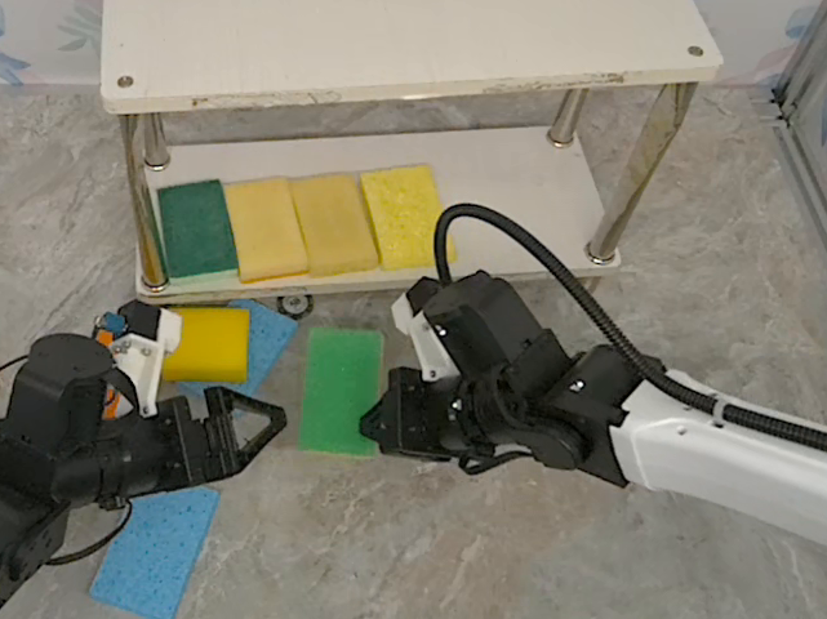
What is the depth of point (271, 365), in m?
0.979
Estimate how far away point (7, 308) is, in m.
1.032
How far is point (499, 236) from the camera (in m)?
0.663
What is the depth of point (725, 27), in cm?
119.6
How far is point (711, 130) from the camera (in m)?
1.203
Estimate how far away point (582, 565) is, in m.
0.867
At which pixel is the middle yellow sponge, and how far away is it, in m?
(337, 237), 0.990 m
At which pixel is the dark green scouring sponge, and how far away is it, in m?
(194, 219), 0.999 m
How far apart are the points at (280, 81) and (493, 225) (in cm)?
20.3
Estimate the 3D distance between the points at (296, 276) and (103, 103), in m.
0.316
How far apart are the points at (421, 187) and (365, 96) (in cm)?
30.1
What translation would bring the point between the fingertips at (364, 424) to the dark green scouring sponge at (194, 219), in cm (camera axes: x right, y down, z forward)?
-16.3, -17.7, 15.0
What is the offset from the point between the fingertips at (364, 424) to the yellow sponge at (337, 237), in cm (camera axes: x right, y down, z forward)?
-1.5, -15.8, 14.0
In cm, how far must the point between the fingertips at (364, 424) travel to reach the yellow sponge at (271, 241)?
22.1
